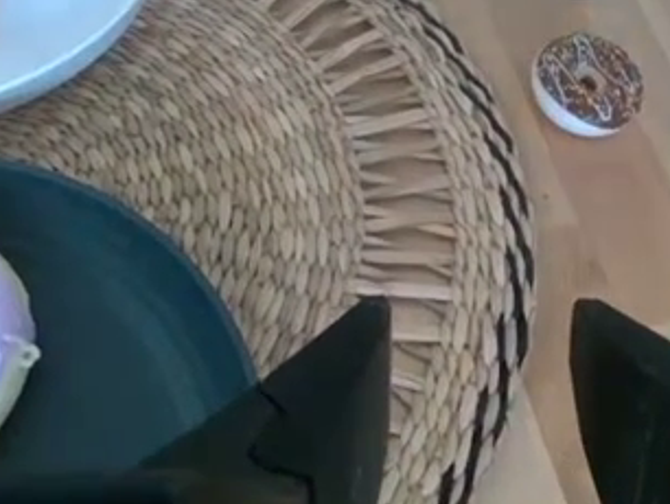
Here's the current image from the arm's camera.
I'm about to grab the mini donut. How wide is it?

50 millimetres

What's the camera's distance to the mini donut?

306 millimetres

